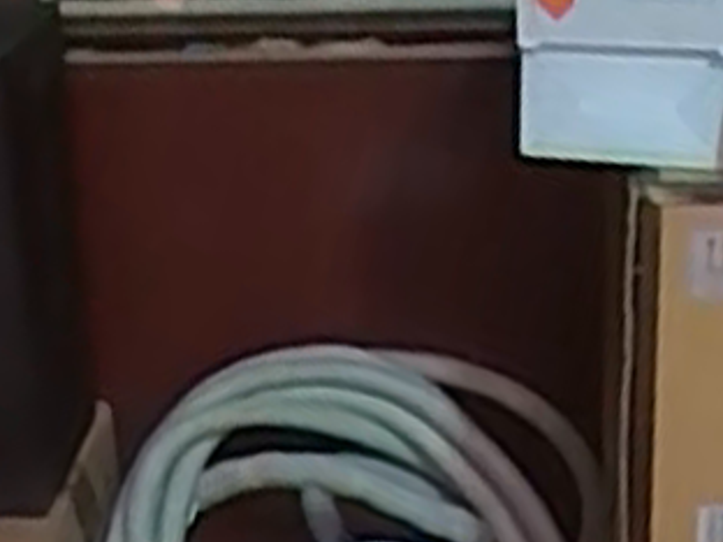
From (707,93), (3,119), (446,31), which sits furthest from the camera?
(446,31)

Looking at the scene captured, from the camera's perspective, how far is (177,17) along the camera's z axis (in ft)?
4.343

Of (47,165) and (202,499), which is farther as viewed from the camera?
(202,499)

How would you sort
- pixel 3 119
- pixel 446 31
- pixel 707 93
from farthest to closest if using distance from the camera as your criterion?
pixel 446 31 → pixel 3 119 → pixel 707 93

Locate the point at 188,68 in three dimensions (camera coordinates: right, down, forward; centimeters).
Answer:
(-13.2, -15.5, 133.4)

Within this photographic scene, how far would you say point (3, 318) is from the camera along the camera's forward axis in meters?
1.218

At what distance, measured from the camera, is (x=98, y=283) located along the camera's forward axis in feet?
4.606

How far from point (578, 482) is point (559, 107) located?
501 millimetres

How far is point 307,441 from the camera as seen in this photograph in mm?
1365

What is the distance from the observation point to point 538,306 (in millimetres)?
1350

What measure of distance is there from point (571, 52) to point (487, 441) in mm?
504

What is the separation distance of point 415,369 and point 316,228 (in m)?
0.140

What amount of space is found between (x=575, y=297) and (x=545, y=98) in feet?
1.295

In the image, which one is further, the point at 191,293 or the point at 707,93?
the point at 191,293

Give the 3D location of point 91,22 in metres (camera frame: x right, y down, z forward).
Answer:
(-0.206, -0.191, 1.329)

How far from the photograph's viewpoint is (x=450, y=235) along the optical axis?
4.428 ft

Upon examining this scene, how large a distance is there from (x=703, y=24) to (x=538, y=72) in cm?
9.5

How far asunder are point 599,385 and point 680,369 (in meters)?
0.390

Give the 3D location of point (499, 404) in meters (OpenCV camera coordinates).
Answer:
(0.107, 0.104, 1.393)

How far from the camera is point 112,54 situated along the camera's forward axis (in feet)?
4.393

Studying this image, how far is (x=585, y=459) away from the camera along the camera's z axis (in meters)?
1.381

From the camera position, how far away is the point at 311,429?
138.1 centimetres
